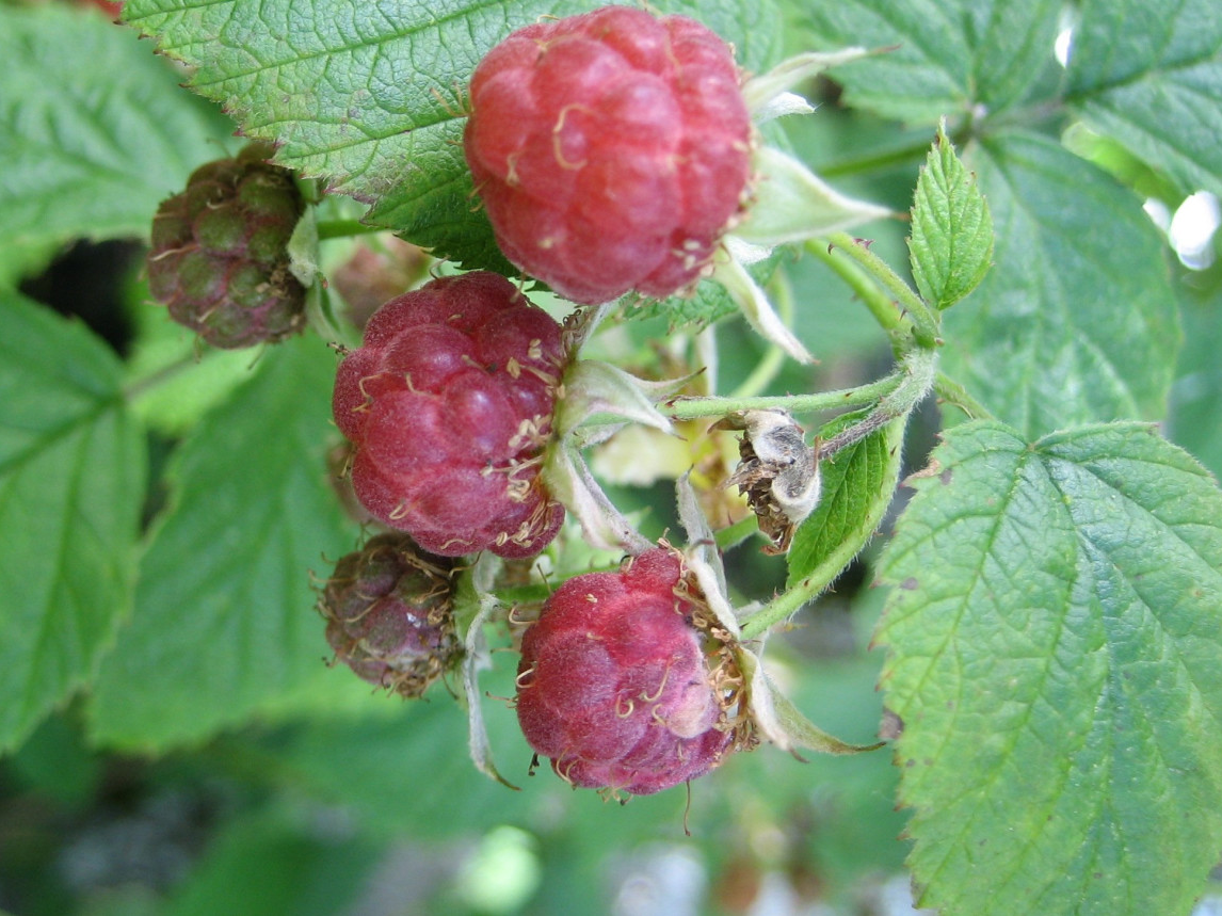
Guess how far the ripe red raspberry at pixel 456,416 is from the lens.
About 8.0 centimetres

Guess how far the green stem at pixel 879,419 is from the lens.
About 8.7 centimetres

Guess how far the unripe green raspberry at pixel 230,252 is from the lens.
About 9.4 centimetres

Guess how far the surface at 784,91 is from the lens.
About 8.1 centimetres

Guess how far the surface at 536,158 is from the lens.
About 7.5 centimetres

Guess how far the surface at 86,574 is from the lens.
About 13.0 centimetres

